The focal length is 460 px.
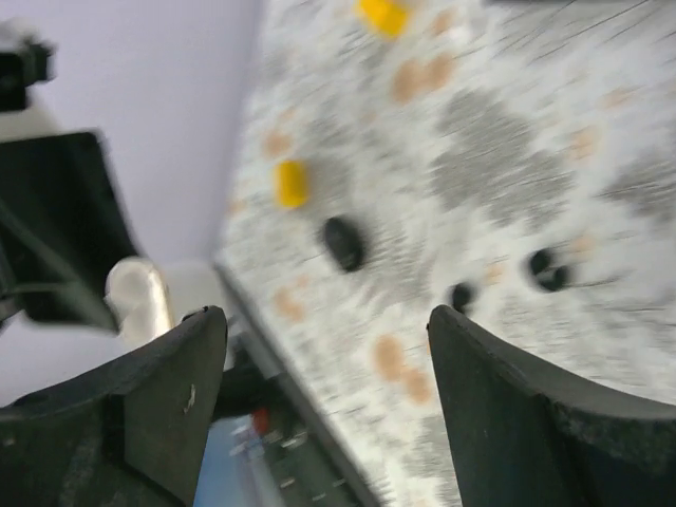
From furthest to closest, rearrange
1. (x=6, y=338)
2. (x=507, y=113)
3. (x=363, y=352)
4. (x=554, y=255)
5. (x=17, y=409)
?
(x=6, y=338), (x=363, y=352), (x=507, y=113), (x=554, y=255), (x=17, y=409)

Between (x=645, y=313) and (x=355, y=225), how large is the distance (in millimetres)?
263

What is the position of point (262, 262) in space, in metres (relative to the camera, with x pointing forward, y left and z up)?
(0.639, 0.106, -0.013)

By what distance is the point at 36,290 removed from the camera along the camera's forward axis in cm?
25.1

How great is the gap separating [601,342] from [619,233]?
0.058 m

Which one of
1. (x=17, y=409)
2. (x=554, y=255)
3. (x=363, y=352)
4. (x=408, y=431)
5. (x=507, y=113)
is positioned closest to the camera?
(x=17, y=409)

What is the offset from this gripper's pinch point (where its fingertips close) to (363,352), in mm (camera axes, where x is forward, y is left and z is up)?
(277, -27, -72)

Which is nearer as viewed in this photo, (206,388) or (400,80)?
(206,388)

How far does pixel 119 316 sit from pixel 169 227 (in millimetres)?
611

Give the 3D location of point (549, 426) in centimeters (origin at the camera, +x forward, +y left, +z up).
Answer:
(6.8, -3.2, -2.6)

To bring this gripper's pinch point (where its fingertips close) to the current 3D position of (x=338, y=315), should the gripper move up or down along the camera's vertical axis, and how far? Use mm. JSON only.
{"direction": "down", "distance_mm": 43}

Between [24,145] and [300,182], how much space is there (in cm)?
31.6

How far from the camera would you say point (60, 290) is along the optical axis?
23.5 cm

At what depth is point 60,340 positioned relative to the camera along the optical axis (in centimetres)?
77.3

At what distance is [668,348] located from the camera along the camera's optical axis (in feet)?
0.712

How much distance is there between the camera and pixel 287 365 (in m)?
0.558

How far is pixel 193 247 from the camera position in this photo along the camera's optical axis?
0.827 metres

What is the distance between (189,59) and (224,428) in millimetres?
589

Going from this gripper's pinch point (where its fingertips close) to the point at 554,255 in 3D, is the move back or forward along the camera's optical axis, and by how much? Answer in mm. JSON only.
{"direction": "forward", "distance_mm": 118}

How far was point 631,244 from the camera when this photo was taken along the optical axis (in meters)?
0.233

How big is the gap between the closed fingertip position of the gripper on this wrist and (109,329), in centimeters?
12.7

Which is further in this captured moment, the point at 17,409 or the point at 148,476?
the point at 148,476

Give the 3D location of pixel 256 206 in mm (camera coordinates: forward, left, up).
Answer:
(667, 120, 69)

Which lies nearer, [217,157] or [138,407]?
[138,407]

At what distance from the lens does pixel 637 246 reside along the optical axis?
0.230 meters

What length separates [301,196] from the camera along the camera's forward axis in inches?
21.02

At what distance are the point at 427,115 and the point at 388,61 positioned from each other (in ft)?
0.267
